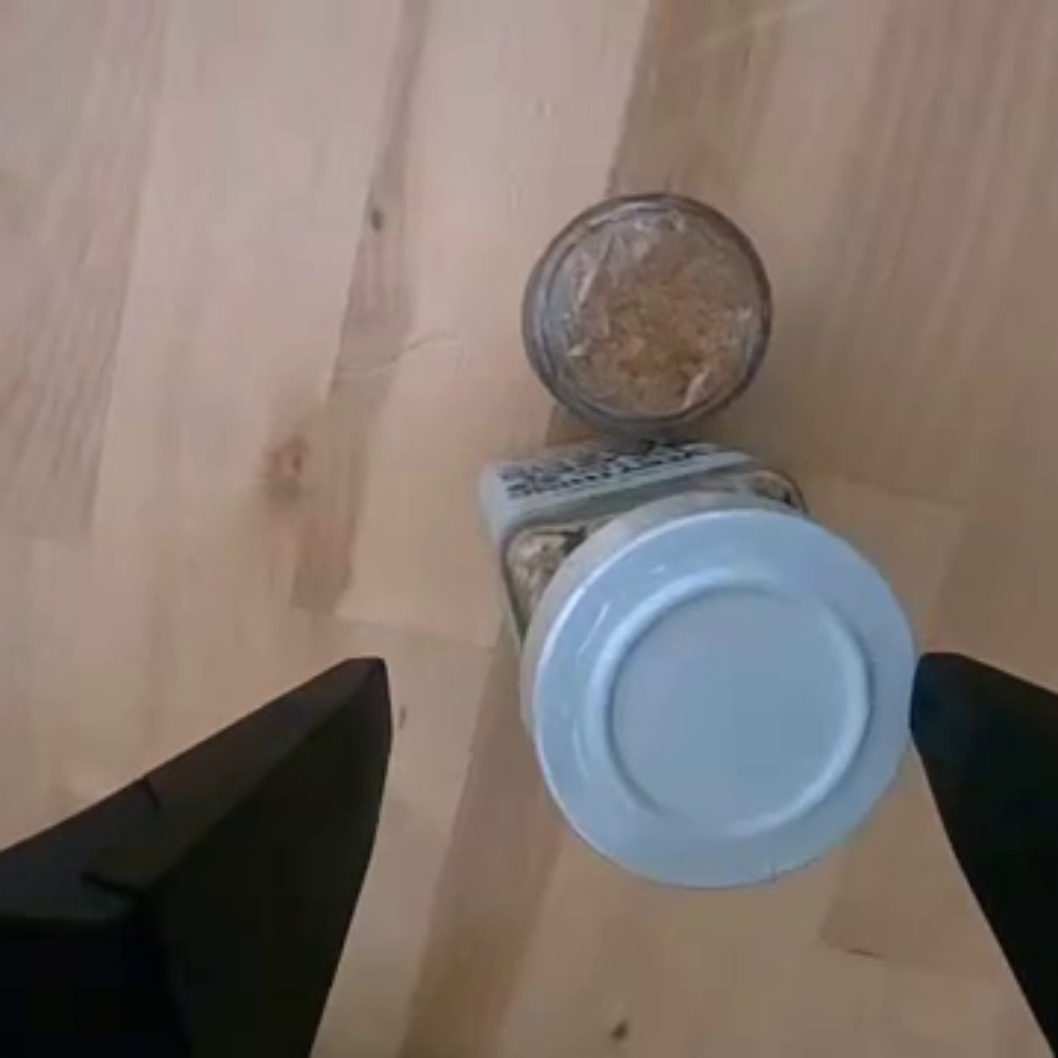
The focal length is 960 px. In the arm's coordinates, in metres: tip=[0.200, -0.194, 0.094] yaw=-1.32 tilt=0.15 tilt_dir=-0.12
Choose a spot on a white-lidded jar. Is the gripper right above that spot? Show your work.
White-lidded jar: pixel (715, 697)
Where the gripper would land: (639, 704)
Gap right in the image ≈ 0.008 m
Gap up in the image ≈ 0.003 m
Image right, in the arm's axes = (cos(yaw), sin(yaw)) = (cos(-1.32), sin(-1.32)) = (0.248, -0.969)
Image up, in the arm's axes = (-sin(yaw), cos(yaw)) = (0.969, 0.248)
Move = gap right × image right + gap up × image up = 0.008 × (0.248, -0.969) + 0.003 × (0.969, 0.248) = (0.005, -0.007) m
New position = tip + move = (0.200, -0.194) + (0.005, -0.007) = (0.205, -0.201) m
Length of the move = √(0.005² + (-0.007)²) = 0.009 m
Lined up (within 0.02 m)? 0.009 < 0.02, so yes
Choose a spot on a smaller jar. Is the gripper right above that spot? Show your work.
Smaller jar: pixel (650, 304)
Where the gripper would land: (639, 704)
Gap right in the image ≈ 0.008 m
Gap up in the image ≈ 0.047 m
Image right, in the arm's axes = (cos(yaw), sin(yaw)) = (cos(-1.32), sin(-1.32)) = (0.248, -0.969)
Image up, in the arm's axes = (-sin(yaw), cos(yaw)) = (0.969, 0.248)
Move = gap right × image right + gap up × image up = 0.008 × (0.248, -0.969) + 0.047 × (0.969, 0.248) = (0.048, 0.004) m
New position = tip + move = (0.200, -0.194) + (0.048, 0.004) = (0.248, -0.190) m
Length of the move = √(0.048² + 0.004²) = 0.048 m
Lined up (within 0.02 m)? 0.048 ≥ 0.02, so no
